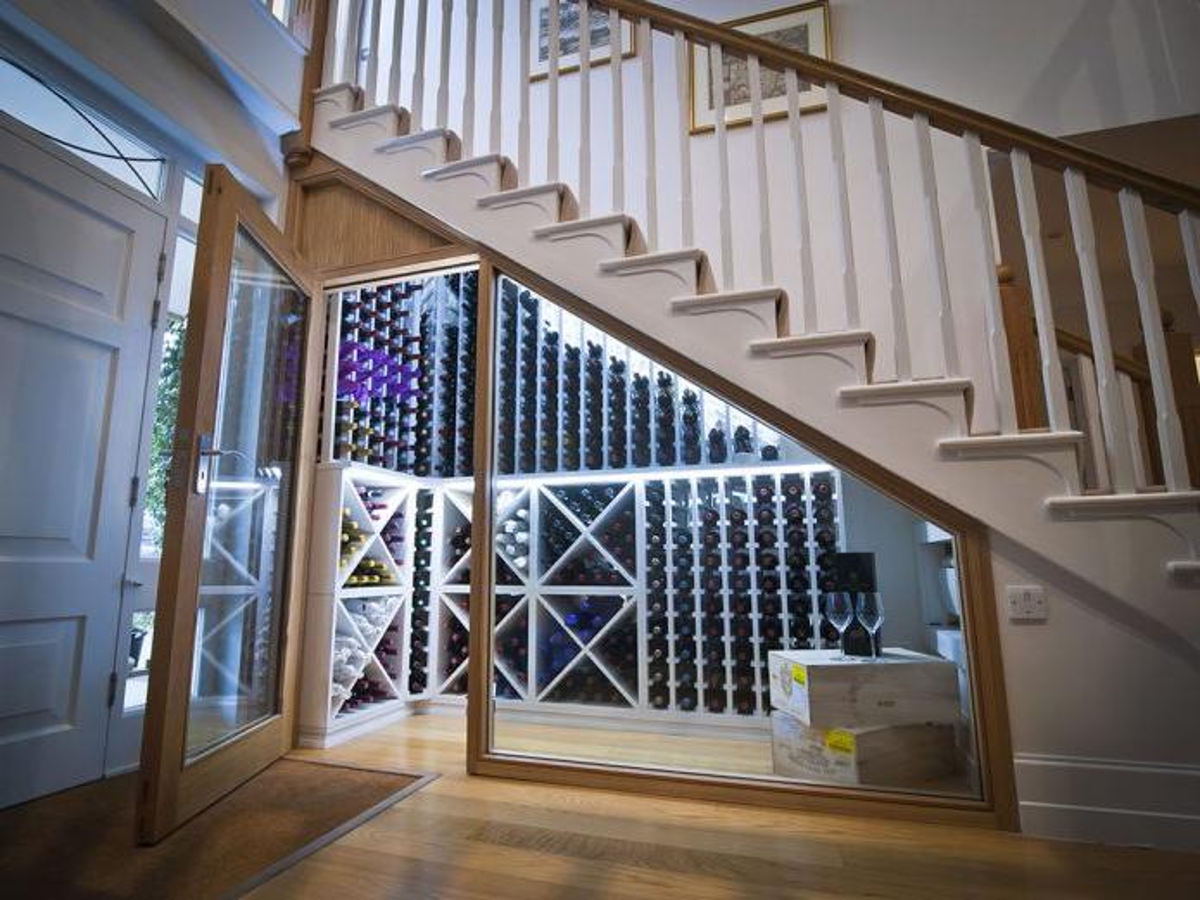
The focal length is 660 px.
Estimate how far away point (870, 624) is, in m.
2.307
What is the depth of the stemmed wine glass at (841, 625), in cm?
231.6
